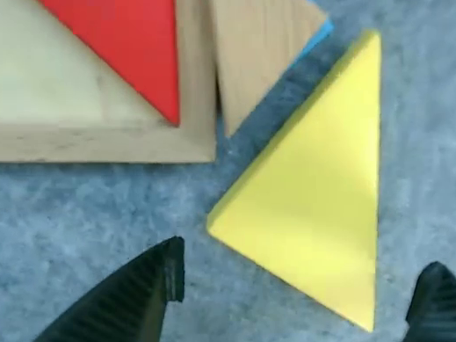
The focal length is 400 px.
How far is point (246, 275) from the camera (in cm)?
13.6
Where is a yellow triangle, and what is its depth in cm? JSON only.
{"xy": [298, 214], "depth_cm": 11.4}
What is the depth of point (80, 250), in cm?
13.2
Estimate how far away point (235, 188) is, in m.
0.11
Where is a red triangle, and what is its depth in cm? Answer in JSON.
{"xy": [116, 5], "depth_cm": 9.1}
